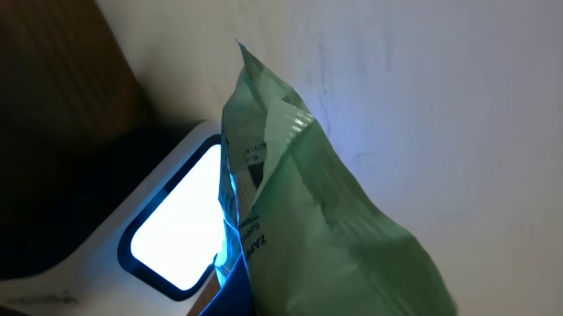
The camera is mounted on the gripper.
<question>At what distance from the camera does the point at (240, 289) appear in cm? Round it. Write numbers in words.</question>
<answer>six centimetres</answer>
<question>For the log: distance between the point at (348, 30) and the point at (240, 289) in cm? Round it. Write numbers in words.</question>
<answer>sixteen centimetres</answer>
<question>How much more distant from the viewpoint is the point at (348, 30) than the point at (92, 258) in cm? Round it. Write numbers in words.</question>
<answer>five centimetres</answer>
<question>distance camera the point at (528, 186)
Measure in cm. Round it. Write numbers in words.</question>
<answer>twenty centimetres</answer>
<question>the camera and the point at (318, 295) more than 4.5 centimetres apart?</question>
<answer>yes</answer>
